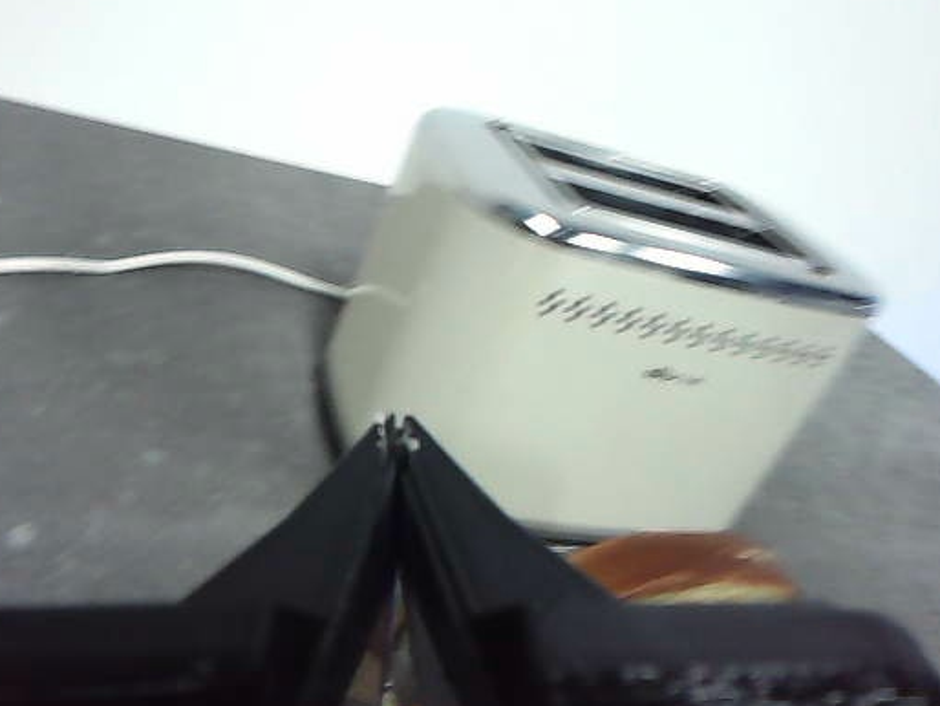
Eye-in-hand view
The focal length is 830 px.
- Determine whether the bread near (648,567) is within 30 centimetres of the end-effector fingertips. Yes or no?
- Yes.
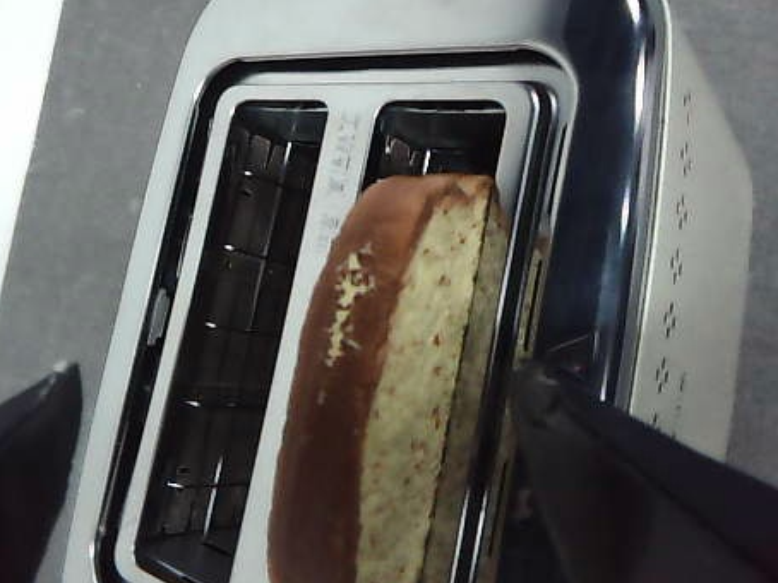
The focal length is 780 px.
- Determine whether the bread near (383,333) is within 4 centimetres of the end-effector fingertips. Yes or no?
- Yes.
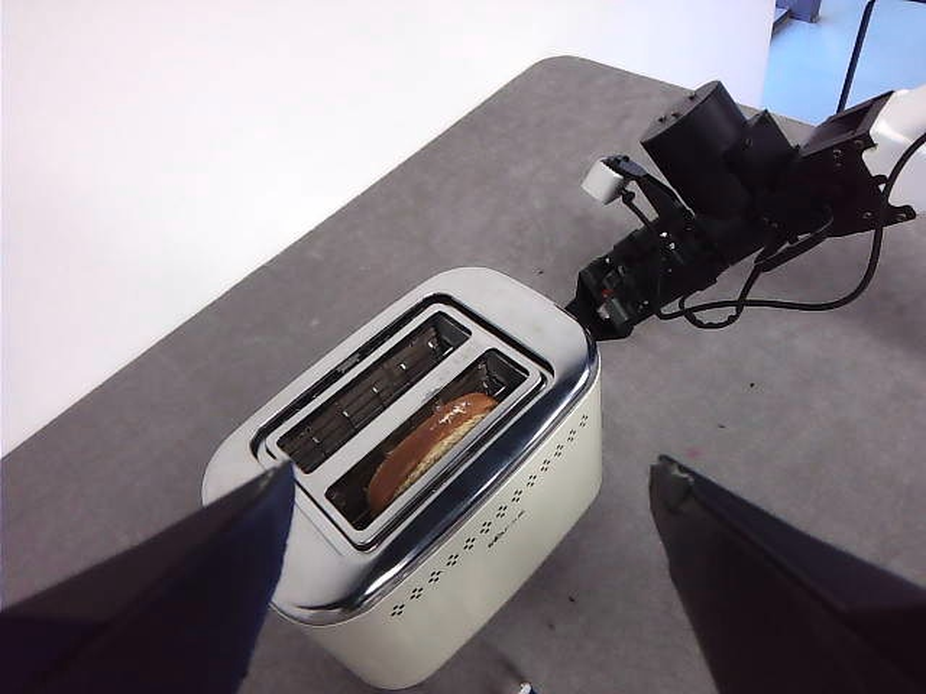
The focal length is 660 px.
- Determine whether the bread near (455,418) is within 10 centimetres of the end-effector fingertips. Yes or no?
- No.
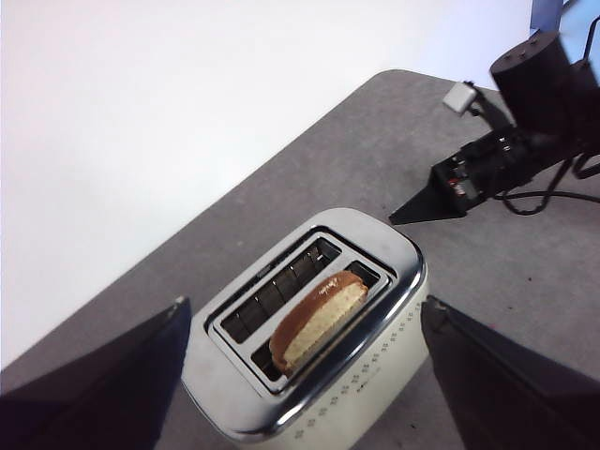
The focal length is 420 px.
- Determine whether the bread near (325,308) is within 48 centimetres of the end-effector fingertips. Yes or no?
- Yes.
